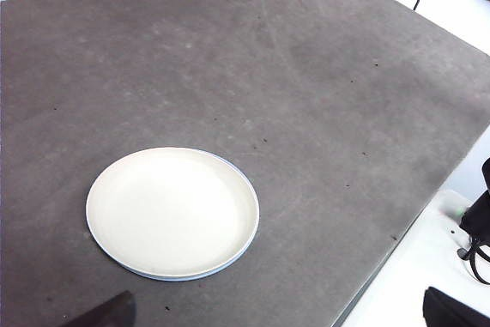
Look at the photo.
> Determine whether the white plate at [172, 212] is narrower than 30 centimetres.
Yes.
